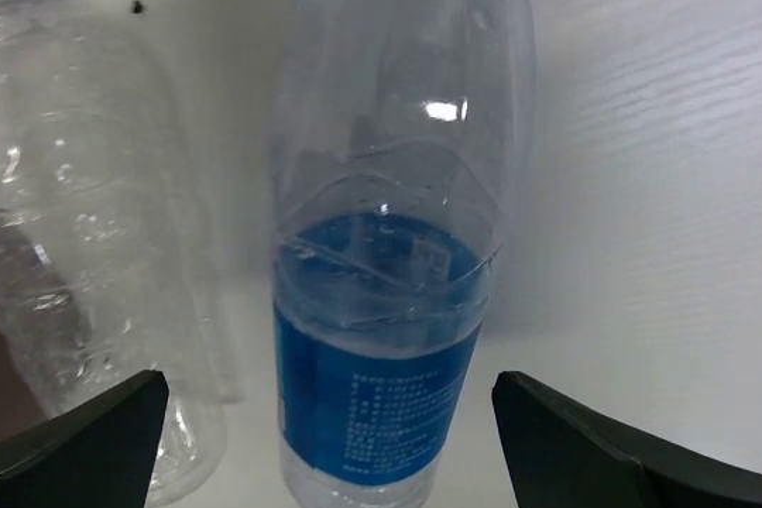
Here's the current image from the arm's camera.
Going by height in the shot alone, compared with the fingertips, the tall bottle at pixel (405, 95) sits higher.
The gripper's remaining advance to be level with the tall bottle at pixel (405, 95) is 6.5 cm.
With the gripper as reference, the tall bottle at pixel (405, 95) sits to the right.
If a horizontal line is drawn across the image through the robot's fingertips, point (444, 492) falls below it.
